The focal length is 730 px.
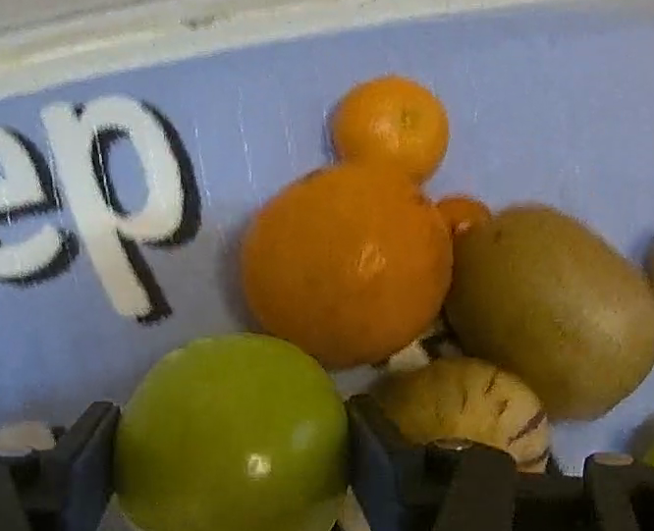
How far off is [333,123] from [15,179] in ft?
0.347

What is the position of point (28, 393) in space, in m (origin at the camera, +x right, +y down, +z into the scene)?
(-0.081, 0.036, 0.188)

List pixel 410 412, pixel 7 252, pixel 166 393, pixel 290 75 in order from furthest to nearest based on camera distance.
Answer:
pixel 290 75
pixel 7 252
pixel 410 412
pixel 166 393

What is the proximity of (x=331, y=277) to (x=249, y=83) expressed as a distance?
9.8 cm

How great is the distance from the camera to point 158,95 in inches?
9.28

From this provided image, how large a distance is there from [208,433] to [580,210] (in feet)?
0.616

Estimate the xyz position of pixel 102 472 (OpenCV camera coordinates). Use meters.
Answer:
(-0.040, 0.038, 0.126)

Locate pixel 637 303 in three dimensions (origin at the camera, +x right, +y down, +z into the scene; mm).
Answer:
(88, 11, 193)

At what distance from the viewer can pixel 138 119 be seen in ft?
0.737

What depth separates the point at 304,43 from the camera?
0.872ft

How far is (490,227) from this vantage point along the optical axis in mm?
203

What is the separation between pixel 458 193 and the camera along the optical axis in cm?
25.5

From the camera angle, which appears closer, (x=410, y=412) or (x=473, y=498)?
(x=473, y=498)

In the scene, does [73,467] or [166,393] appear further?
[166,393]

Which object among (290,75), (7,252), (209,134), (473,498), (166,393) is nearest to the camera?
(473,498)

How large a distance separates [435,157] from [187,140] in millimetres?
83

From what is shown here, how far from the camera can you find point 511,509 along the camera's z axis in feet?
0.294

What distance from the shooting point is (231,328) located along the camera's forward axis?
0.213m

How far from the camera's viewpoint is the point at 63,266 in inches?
8.28

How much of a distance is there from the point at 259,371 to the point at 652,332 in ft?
0.400

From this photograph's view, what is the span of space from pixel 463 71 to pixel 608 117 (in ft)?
0.222

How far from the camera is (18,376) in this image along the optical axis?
0.621 ft

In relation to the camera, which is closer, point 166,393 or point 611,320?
point 166,393
